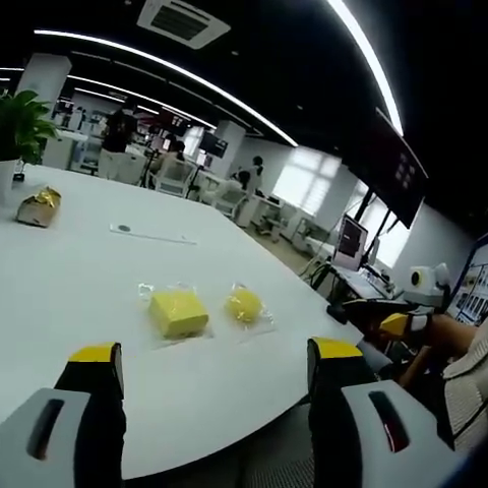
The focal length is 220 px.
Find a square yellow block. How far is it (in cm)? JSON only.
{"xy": [178, 312], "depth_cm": 33.9}
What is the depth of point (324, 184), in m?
4.745
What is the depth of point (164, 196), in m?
1.147
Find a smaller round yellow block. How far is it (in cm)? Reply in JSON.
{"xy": [244, 304], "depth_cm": 45.1}
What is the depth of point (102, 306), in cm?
31.9
